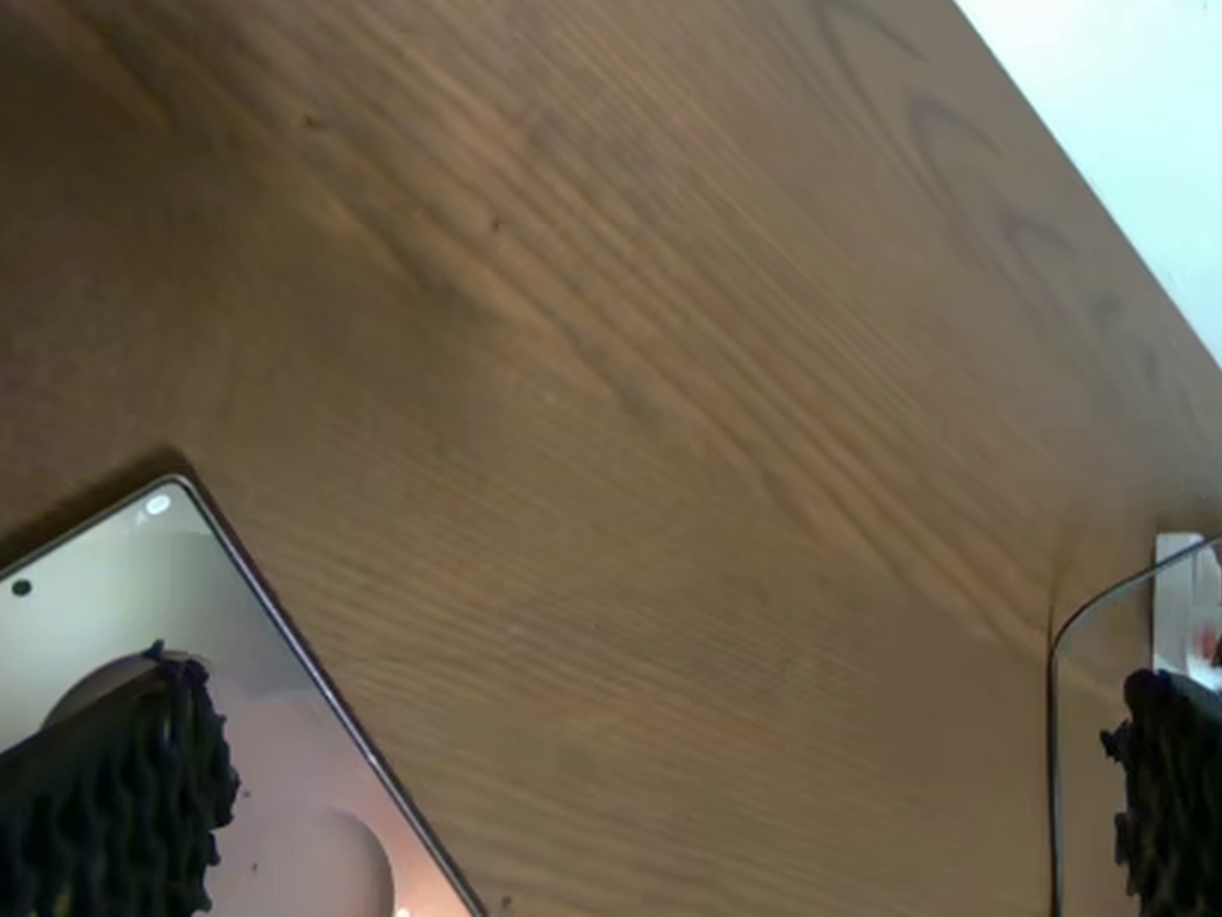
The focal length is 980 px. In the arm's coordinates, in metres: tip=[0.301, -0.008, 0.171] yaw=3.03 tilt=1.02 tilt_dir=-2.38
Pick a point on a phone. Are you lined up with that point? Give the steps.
Phone: pixel (141, 577)
Where the gripper would land if lowered vertically: (102, 667)
Gap right in the image ~ 0.004 m
Gap up in the image ~ 0.021 m
Image right, in the arm's axes = (cos(yaw), sin(yaw)) = (cos(3.03), sin(3.03)) = (-0.994, 0.111)
Image up, in the arm's axes = (-sin(yaw), cos(yaw)) = (-0.111, -0.994)
Move = gap right * image right + gap up * image up = 0.004 * (-0.994, 0.111) + 0.021 * (-0.111, -0.994) = (-0.006, -0.020) m
Goal = tip + move = (0.301, -0.008) + (-0.006, -0.020) = (0.295, -0.028) m
Distance to move = sqrt((-0.006)**2 + (-0.020)**2) = 0.021 m
Lined up (within 0.02 m)? 0.021 >= 0.02, so no
